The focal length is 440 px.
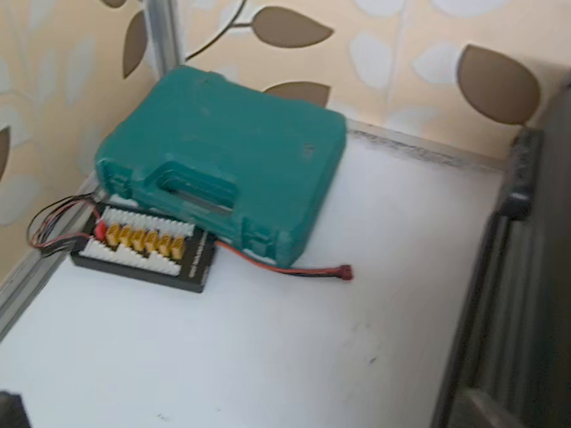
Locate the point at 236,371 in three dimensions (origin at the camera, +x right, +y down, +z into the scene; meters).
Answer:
(-0.045, 0.126, 0.391)

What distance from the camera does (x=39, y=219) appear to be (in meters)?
0.449

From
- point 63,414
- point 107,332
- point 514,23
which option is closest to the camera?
point 63,414

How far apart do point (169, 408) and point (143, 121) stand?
0.923ft

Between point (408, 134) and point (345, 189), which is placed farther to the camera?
point (408, 134)

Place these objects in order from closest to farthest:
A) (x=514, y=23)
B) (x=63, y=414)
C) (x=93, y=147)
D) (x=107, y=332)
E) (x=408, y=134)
(x=63, y=414)
(x=107, y=332)
(x=514, y=23)
(x=93, y=147)
(x=408, y=134)

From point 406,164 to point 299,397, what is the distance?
29.3 centimetres

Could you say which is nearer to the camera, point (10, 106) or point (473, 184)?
point (10, 106)

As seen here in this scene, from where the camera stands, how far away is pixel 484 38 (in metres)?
0.474

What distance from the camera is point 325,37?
526 millimetres

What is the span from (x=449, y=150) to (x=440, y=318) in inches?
8.82

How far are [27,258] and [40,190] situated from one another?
0.224 ft

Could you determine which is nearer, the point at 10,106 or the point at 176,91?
the point at 10,106

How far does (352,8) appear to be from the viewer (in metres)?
0.492

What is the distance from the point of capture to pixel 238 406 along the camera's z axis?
0.375 m

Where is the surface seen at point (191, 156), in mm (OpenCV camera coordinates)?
(-102, -59, 458)

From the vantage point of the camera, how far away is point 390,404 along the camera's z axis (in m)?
0.388

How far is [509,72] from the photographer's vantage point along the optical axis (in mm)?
492

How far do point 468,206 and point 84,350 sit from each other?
424mm

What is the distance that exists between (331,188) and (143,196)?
21.5 cm

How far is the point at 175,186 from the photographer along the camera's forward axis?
1.531 ft

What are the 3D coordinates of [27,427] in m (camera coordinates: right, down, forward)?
(-0.058, 0.044, 0.096)

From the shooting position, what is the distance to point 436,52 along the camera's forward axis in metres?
0.500
